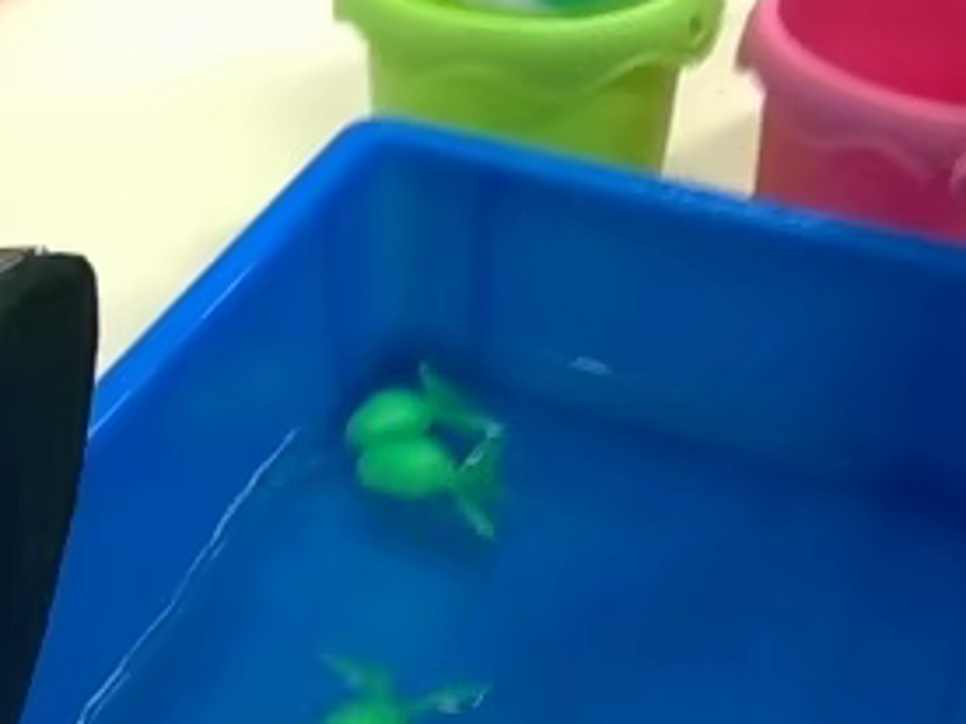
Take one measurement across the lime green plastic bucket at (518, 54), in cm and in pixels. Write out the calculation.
Actual span ≈ 8.8 cm
Endpoints: (368, 45), (686, 65)
Span in the image = √((686 - 368)² + (65 - 45)²) = 319 px
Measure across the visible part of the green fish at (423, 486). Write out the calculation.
Actual span ≈ 3.2 cm
Endpoints: (365, 486), (495, 486)
Span in the image = 495 - 365 = 130 px
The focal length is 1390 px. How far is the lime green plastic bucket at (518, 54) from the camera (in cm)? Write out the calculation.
Distance from the camera = focal length × actual span / span in the image = 1390 × 8.8 / 319 = 38.3 cm
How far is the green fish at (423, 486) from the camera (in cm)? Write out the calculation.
Distance from the camera = focal length × actual span / span in the image = 1390 × 3.2 / 130 = 34.2 cm
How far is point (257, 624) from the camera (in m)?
0.297
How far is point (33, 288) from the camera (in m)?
0.082
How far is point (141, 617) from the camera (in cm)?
28.9
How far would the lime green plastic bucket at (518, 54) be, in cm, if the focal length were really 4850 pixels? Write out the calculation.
Distance from the camera = focal length × actual span / span in the image = 4850 × 8.8 / 319 = 133.8 cm
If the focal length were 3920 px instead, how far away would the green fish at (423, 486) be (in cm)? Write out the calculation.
Distance from the camera = focal length × actual span / span in the image = 3920 × 3.2 / 130 = 96.5 cm
